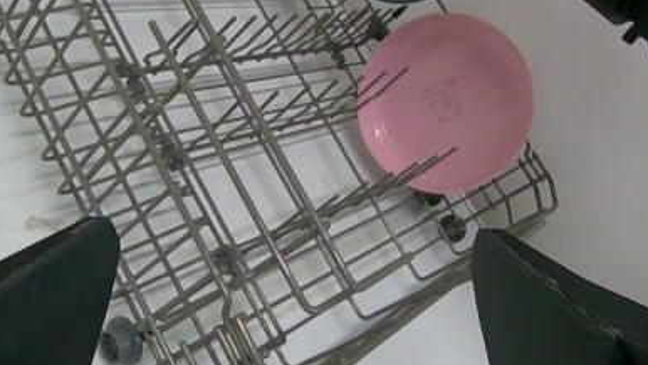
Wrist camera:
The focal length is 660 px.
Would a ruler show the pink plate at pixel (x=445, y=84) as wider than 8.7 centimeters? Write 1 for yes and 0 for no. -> 1
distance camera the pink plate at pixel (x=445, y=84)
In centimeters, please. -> approx. 74.5 centimeters
